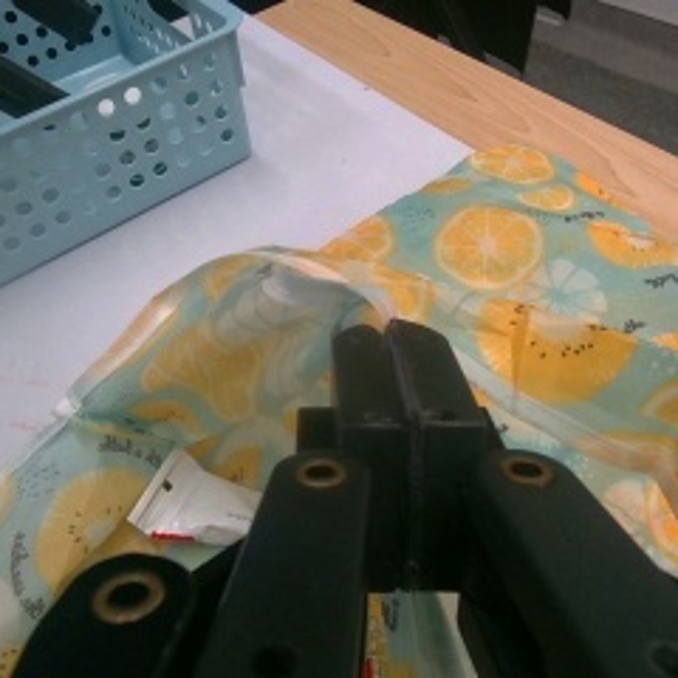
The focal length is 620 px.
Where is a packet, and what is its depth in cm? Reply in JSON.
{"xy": [190, 507], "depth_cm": 22.5}
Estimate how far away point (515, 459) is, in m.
0.074
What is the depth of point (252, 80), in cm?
43.5
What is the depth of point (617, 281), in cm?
27.6
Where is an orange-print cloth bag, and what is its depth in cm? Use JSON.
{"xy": [583, 283], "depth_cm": 28.0}
